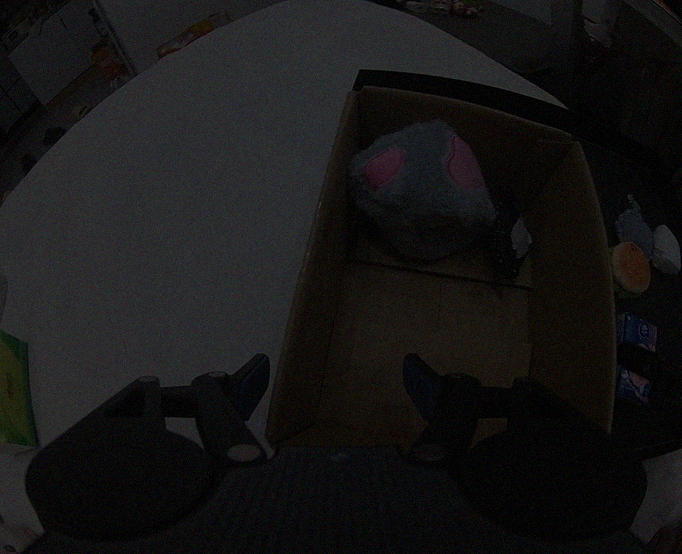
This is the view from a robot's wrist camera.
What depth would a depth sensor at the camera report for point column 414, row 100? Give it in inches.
6.3
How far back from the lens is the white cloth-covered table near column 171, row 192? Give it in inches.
10.9
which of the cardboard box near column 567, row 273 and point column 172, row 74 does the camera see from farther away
point column 172, row 74
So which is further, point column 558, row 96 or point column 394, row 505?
point column 558, row 96
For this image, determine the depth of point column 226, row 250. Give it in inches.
9.5
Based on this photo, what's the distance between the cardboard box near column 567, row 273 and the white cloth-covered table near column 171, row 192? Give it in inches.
13.3
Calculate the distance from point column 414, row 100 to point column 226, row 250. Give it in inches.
6.9
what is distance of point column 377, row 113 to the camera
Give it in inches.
6.9
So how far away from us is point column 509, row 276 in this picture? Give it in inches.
7.2
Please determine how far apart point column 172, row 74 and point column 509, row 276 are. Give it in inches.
21.3
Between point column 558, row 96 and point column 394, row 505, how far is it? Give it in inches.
29.7
